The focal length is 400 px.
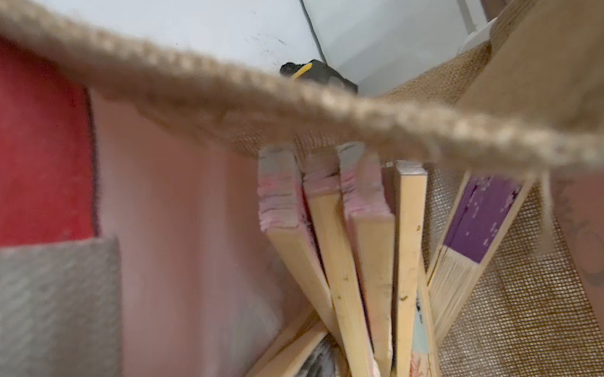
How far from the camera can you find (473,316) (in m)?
0.203

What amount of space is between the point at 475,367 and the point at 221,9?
0.910 ft

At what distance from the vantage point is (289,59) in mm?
365

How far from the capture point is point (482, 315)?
0.203 metres

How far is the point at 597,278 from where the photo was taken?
0.187m

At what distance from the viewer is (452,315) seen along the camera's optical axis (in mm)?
192

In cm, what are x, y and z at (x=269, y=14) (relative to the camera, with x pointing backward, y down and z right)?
(-36.1, -13.7, -3.1)

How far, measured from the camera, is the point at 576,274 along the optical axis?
194 mm

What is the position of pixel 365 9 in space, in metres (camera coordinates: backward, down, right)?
(-0.374, -0.141, 0.051)

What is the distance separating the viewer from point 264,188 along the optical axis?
99 mm

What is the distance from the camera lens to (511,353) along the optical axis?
201 mm

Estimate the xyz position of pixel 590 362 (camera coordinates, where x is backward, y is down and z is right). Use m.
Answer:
(-0.194, 0.077, 0.132)

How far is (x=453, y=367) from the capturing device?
8.16 inches
